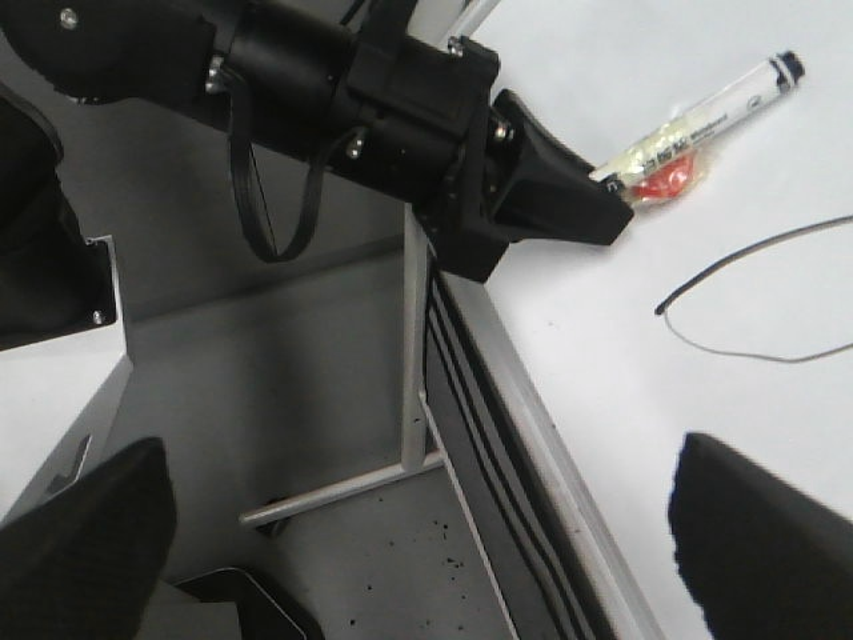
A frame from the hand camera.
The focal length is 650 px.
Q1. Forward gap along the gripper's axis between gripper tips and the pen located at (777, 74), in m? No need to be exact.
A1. 0.18

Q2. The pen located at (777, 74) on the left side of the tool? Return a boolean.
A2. False

